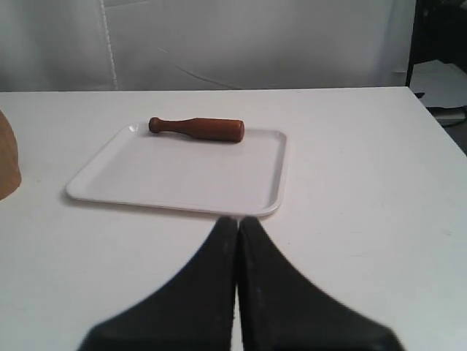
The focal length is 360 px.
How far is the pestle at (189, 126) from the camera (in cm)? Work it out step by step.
Actual size ≈ 15.3 cm
Opposite edges: (149, 123), (243, 132)
Size in the image = √((243 - 149)² + (132 - 123)²) = 94 px
Depth = focal length × actual size / size in the image = 360 × 15.3 / 94 = 58.6 cm
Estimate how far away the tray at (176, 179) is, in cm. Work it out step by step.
Actual size ≈ 26.6 cm
Opposite edges: (91, 161), (284, 174)
Size in the image = √((284 - 91)² + (174 - 161)²) = 193 px
Depth = focal length × actual size / size in the image = 360 × 26.6 / 193 = 49.6 cm
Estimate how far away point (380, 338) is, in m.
0.053
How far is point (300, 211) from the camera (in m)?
0.406
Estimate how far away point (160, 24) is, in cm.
76.7
